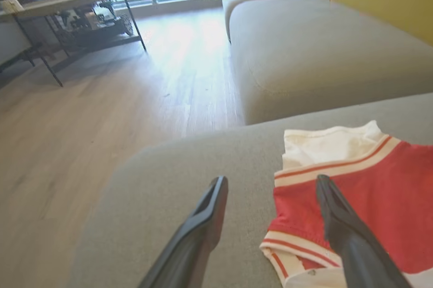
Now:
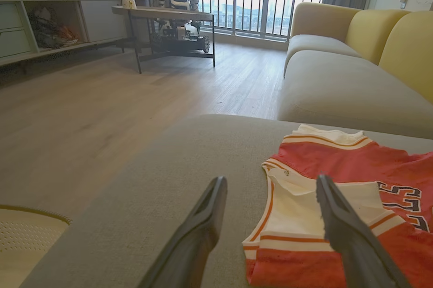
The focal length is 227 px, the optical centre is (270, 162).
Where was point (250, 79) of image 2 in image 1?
[192, 53]
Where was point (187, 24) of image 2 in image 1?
[96, 7]
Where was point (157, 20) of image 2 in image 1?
[58, 14]
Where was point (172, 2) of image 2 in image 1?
out of view
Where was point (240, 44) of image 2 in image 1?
[166, 12]
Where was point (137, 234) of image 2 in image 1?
out of view
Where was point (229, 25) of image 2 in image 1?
out of view
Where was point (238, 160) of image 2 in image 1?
[221, 247]
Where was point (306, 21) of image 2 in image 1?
out of view
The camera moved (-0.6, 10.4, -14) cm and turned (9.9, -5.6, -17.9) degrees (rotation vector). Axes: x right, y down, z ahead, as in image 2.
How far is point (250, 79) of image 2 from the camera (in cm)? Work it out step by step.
Same point in image 1: (192, 53)
Lens distortion: small
Corrected for the turn = (192, 53) rotated by (-9.9, 5.6, 17.9) degrees = (248, 86)
Parallax in y = 86 - 79 = 7 px, too small to triangulate
Estimated depth ~ 204.5 cm
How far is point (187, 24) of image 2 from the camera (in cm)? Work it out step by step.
Same point in image 1: (96, 7)
Lens distortion: too large to triangulate
Estimated depth ~ 277.0 cm
